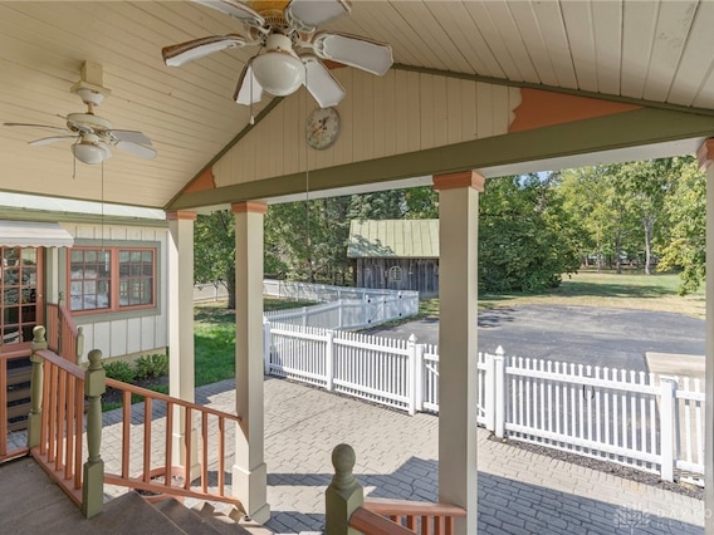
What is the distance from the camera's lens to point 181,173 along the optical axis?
397cm

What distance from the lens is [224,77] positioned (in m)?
2.98

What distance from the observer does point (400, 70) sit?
254 cm

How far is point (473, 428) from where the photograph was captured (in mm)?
2399

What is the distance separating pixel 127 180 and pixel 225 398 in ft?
13.9

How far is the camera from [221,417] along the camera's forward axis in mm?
3546

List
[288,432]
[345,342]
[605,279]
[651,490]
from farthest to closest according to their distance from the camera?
[605,279]
[345,342]
[288,432]
[651,490]

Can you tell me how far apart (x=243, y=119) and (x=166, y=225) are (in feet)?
17.7

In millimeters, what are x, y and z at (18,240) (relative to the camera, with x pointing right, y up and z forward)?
(-5180, 415, 5801)

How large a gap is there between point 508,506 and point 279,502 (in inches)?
89.0

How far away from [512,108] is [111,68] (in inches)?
103

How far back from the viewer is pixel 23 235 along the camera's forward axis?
19.4 ft

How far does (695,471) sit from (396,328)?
8.56 m

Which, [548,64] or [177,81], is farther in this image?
[177,81]

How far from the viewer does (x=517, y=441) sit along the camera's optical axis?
5.11 m

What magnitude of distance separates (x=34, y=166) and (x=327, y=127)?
2686 mm

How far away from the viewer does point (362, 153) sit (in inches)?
108

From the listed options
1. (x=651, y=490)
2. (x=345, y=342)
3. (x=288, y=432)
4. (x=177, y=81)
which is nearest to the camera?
(x=177, y=81)

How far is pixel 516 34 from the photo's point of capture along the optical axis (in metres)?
1.58

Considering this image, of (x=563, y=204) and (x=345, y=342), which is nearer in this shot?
(x=345, y=342)

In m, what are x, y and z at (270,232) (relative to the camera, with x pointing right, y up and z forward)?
(-3.68, 1.48, 16.38)

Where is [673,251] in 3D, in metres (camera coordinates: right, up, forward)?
(6.60, 0.33, 8.16)

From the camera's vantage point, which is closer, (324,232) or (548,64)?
(548,64)
